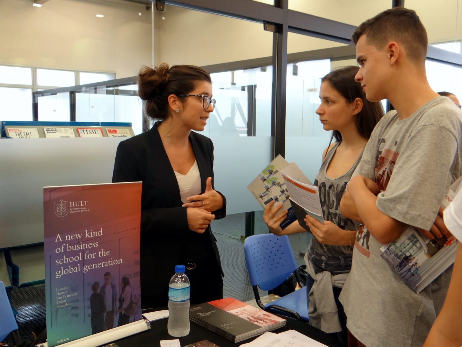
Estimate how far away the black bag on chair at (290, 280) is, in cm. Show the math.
Edges: (269, 293), (305, 265)
Actual size ~ 38.4 cm
Size in pixels = sqrt((305 - 269)**2 + (293 - 265)**2) = 46 px
Focal length ~ 380 px
Distance from the camera = focal length * actual size / size in pixels = 380 * 38.4 / 46 = 317.2 cm
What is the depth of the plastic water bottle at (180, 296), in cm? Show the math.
Edges: (178, 264), (177, 337)
Actual size ~ 24.6 cm
Size in pixels = sqrt((178 - 177)**2 + (337 - 264)**2) = 73 px
Distance from the camera = focal length * actual size / size in pixels = 380 * 24.6 / 73 = 128.1 cm
